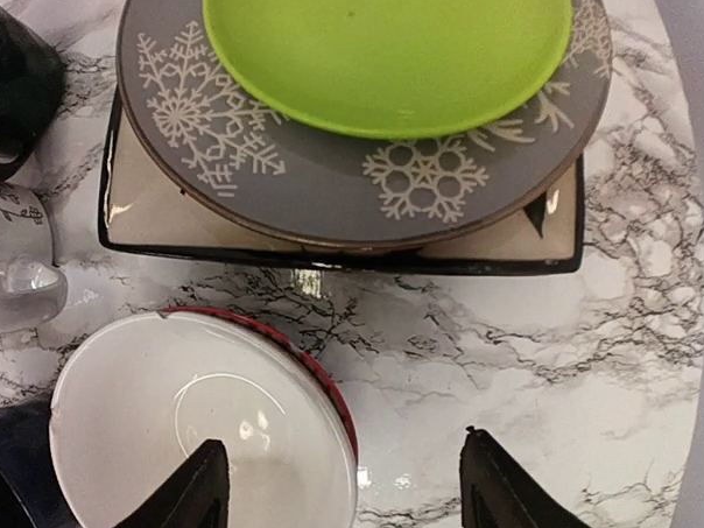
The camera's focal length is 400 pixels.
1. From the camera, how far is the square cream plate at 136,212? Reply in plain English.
Its depth is about 0.154 m.
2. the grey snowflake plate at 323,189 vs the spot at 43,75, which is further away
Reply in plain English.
Probably the spot at 43,75.
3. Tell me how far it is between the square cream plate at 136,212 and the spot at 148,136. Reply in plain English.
About 0.037 m apart.
